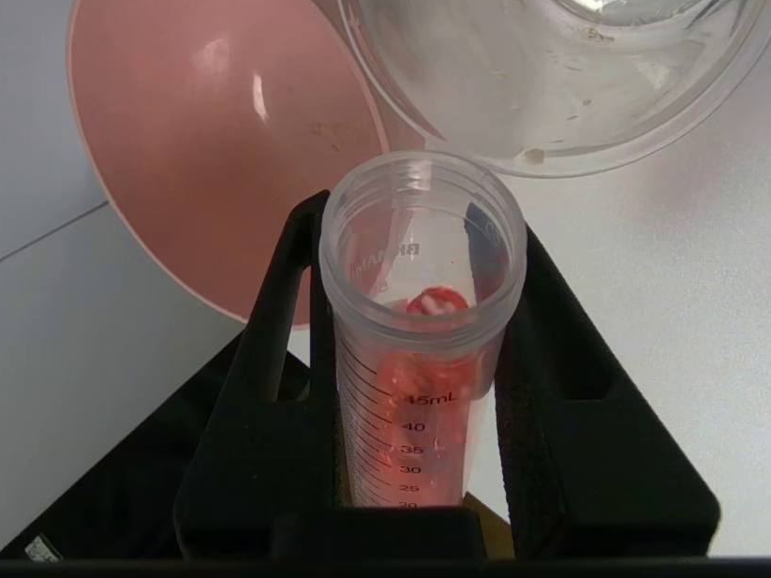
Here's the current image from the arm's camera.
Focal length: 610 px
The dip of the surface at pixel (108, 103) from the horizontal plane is 71 deg.
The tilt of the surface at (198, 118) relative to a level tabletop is 48 deg.
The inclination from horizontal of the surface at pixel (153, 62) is 61 deg.
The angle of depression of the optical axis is 45 deg.
